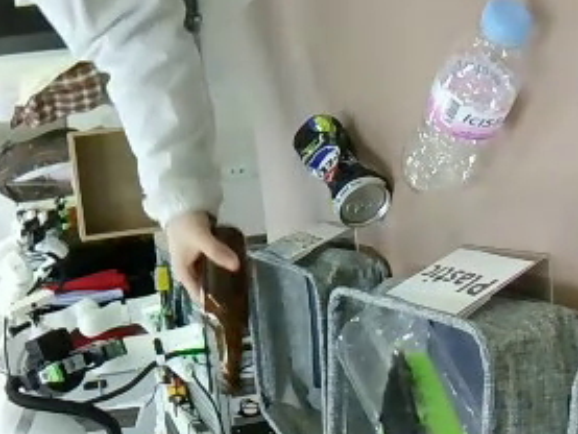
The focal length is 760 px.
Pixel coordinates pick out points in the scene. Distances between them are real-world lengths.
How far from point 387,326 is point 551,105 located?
0.860ft

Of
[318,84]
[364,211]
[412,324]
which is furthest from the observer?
[318,84]

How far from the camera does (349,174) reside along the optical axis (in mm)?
725

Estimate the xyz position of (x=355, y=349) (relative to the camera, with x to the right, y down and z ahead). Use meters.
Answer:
(0.062, 0.120, 0.684)

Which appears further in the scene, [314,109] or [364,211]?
[314,109]

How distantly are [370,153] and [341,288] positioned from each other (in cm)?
16.6

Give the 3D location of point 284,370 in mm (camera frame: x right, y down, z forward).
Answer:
(-2, 205, 1004)

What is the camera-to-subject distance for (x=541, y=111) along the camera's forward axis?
0.484m

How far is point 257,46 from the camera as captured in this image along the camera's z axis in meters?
1.063

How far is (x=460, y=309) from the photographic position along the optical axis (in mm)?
477

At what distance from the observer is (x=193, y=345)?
223.9cm

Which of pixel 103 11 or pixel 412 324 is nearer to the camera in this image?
pixel 412 324

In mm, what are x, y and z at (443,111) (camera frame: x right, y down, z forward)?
(106, -70, 507)

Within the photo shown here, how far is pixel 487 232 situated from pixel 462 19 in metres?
0.161

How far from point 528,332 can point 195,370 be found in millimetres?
1990

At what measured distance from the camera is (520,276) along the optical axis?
51.6 centimetres

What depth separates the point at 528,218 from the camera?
0.516 metres

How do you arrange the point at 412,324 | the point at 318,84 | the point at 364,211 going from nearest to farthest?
the point at 412,324 < the point at 364,211 < the point at 318,84

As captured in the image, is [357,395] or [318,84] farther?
[318,84]

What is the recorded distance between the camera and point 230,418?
2.315 meters

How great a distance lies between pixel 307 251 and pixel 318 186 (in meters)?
0.129

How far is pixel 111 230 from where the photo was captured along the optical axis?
8.257 feet

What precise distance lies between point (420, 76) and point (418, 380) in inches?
20.92
